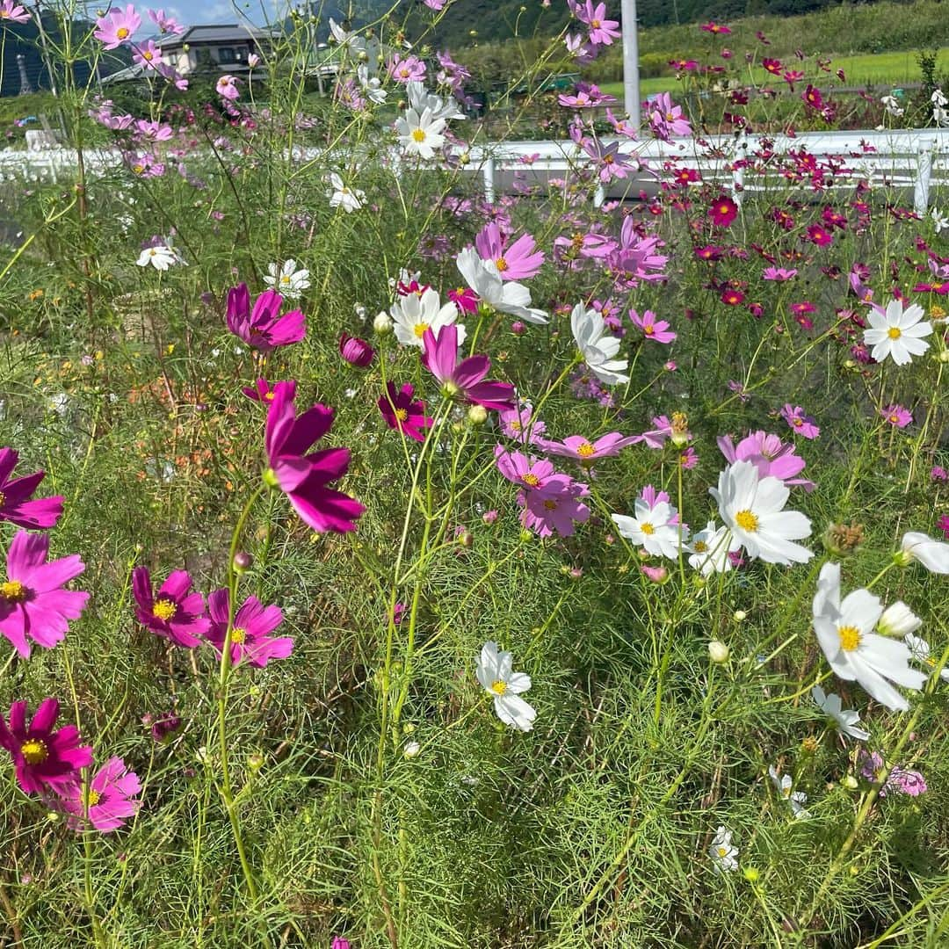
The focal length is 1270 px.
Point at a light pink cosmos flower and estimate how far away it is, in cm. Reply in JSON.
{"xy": [768, 458], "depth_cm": 84.2}
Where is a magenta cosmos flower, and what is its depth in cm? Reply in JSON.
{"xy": [307, 467], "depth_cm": 59.1}
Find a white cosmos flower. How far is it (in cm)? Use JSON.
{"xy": [861, 641], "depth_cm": 69.6}
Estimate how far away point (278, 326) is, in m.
0.87
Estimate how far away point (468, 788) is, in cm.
88.0
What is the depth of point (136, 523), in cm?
112.0
